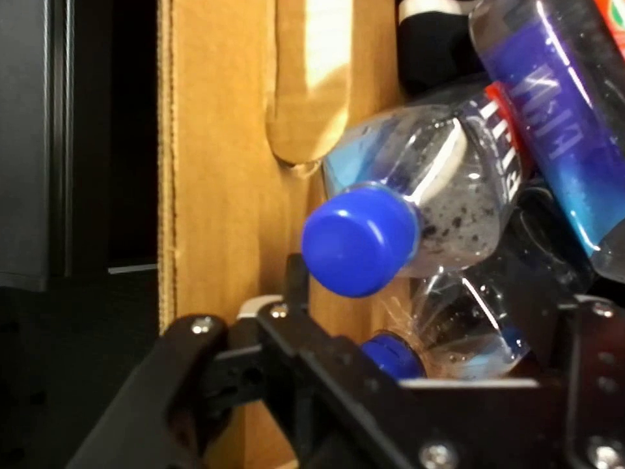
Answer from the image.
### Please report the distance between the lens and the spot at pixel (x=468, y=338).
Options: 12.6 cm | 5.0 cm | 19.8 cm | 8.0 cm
19.8 cm

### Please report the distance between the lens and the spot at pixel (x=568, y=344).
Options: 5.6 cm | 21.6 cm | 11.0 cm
11.0 cm

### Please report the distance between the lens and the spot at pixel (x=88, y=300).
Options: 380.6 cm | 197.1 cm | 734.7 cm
197.1 cm

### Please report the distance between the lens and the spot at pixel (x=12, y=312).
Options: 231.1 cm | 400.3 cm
231.1 cm

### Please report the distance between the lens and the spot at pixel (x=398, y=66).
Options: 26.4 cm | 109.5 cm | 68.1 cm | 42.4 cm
26.4 cm

